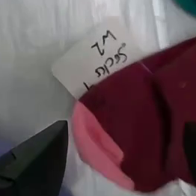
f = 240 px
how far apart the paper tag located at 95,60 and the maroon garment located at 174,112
~5.6 cm
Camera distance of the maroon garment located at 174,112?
14.2 cm from the camera.
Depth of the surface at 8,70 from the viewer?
The surface at 8,70 sits about 14.9 cm away.
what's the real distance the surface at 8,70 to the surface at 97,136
My estimate is 6.8 cm.
